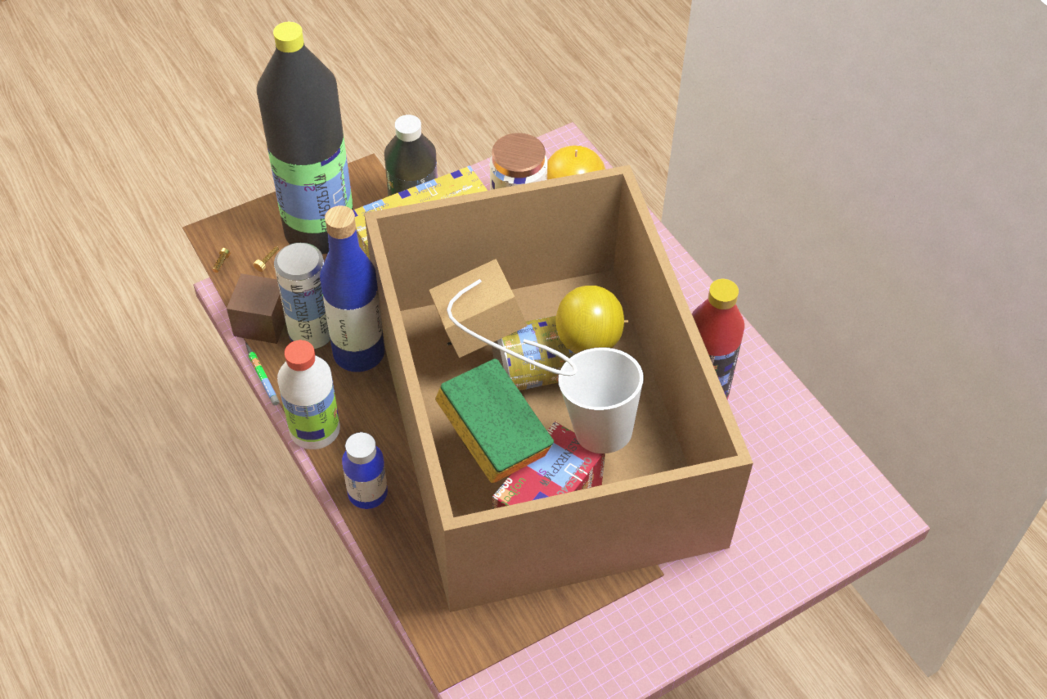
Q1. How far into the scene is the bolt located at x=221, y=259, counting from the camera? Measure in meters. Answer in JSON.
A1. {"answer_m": 1.66}

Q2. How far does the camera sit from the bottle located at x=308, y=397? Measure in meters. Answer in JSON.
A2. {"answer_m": 1.43}

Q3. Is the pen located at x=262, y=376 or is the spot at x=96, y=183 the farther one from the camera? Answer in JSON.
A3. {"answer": "spot at x=96, y=183"}

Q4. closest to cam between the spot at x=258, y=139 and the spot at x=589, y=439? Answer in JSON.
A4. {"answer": "spot at x=589, y=439"}

